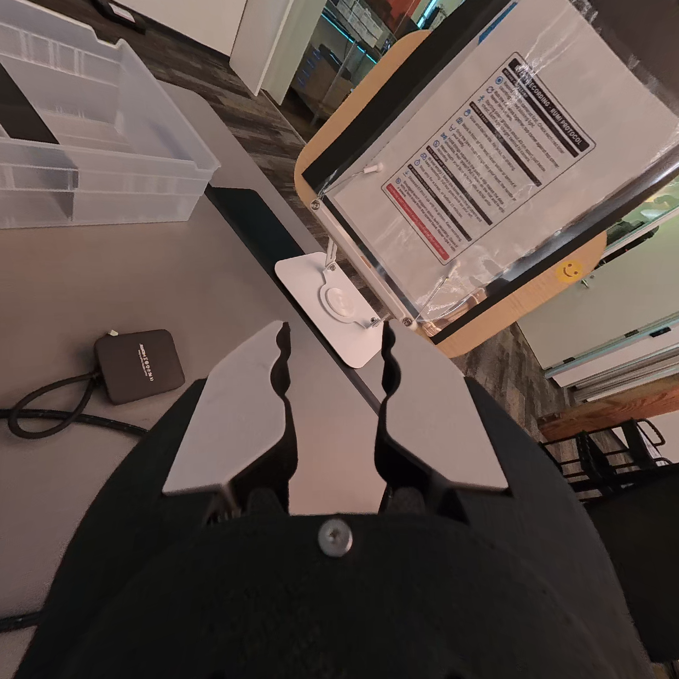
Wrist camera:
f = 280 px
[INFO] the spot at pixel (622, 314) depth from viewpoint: 322.4 cm
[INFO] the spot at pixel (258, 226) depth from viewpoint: 50.4 cm
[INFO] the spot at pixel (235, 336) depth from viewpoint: 36.2 cm
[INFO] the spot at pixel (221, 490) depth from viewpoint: 6.2 cm
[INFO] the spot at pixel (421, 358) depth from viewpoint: 10.1 cm
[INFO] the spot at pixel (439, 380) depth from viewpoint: 9.1 cm
